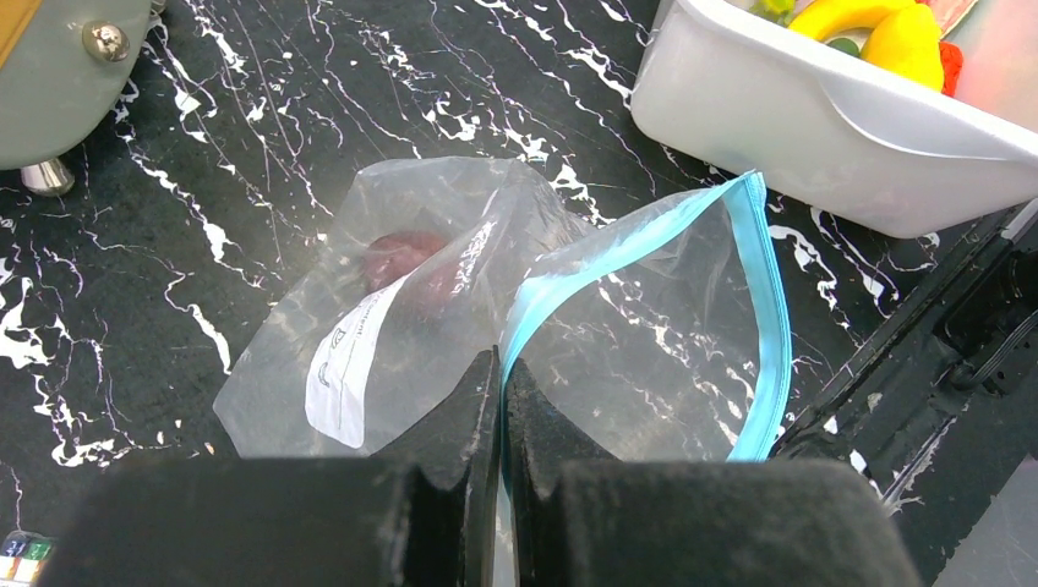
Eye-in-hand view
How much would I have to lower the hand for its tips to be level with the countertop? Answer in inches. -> about 7.8 inches
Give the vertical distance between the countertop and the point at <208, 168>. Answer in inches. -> about 0.0 inches
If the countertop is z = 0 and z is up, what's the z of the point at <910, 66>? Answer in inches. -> about 2.3 inches
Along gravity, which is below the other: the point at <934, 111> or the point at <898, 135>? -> the point at <898, 135>
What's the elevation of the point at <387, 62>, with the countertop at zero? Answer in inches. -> about 0.0 inches
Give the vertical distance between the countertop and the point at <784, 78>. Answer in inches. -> about 4.8 inches
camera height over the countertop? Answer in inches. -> about 13.5 inches
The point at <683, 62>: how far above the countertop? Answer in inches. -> about 3.8 inches
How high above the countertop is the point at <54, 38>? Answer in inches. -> about 3.1 inches
